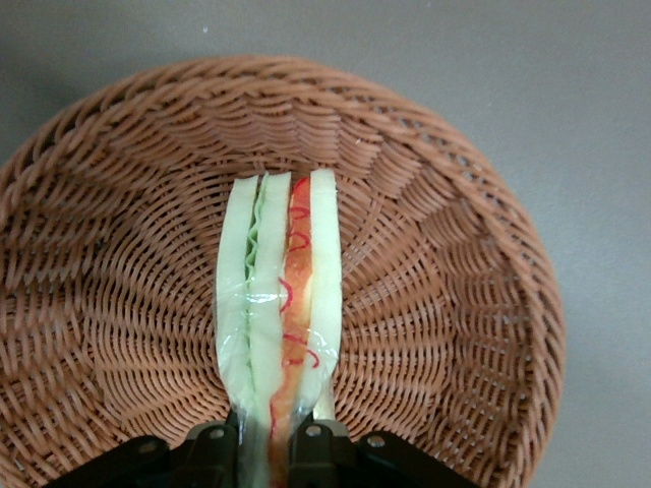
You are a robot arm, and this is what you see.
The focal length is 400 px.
### What's the camera's distance to the spot at pixel (572, 220)?
22.8cm

### How far is the spot at pixel (273, 206) from where the picture was taken?
15.4cm

### I'd like the distance from the camera to the spot at pixel (5, 347).
20.2cm

### depth from camera for the spot at pixel (427, 122)
16.1cm

### What's the range from the camera to the spot at pixel (170, 242)?
21.7cm

### What is the Euclidean distance between the spot at pixel (297, 130) and the spot at pixel (273, 206)?
4.9cm

### How far apart, point to point, are the spot at pixel (608, 281) and the spot at pixel (572, 220)?
4.6cm

